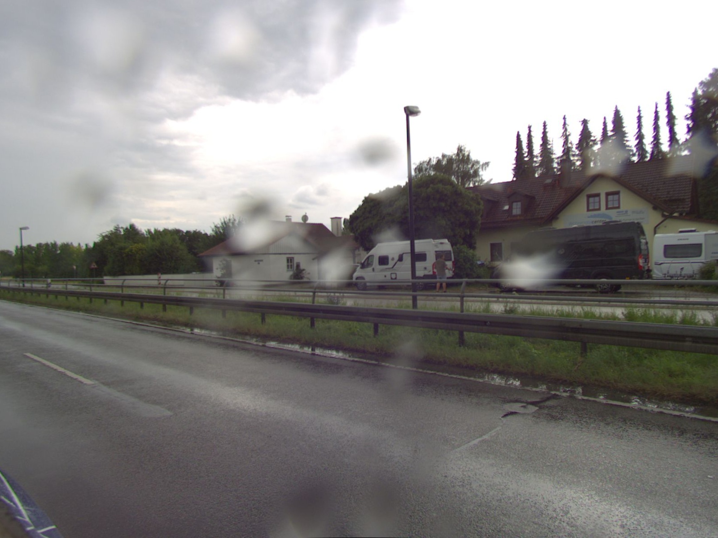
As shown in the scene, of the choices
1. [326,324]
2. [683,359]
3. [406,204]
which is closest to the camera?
[683,359]

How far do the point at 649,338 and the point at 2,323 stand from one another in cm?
1831

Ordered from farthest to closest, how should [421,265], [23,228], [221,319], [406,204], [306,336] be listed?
[23,228], [406,204], [421,265], [221,319], [306,336]

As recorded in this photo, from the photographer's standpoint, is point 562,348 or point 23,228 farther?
point 23,228

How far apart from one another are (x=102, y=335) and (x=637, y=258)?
1783 centimetres

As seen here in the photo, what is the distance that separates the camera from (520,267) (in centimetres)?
1965

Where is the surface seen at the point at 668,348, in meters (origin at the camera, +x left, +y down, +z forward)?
(-3.80, 0.95, 5.45)

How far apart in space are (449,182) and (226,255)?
2021 cm

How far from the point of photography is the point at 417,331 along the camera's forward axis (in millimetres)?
9462

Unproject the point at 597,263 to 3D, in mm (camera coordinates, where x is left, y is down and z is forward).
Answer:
(-9486, -192, 17660)

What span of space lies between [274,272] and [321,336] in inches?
1148

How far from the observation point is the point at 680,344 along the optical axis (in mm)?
5410

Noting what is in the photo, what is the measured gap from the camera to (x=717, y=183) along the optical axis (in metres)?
37.4

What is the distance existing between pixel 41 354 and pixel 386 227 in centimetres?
2062

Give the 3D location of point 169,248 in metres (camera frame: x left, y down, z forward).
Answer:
(18.26, -1.94, 43.51)

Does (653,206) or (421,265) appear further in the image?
(653,206)

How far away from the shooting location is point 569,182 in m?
33.8

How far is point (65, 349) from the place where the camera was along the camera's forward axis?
9.26m

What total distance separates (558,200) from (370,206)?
1429 centimetres

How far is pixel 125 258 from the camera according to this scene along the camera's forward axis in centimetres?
4643

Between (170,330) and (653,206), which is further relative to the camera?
(653,206)

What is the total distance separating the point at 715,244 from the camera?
57.8 feet

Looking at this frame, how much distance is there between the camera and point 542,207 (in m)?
32.8
